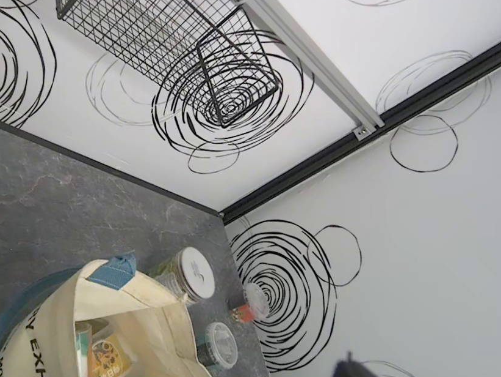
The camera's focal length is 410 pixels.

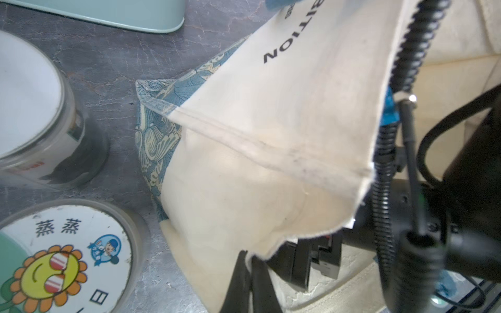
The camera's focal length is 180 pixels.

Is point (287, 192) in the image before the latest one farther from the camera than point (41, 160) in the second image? yes
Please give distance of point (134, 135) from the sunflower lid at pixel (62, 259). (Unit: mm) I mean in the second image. 140
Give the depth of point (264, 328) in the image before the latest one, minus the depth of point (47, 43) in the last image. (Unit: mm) 825
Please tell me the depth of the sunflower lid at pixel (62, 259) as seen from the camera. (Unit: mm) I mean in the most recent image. 105
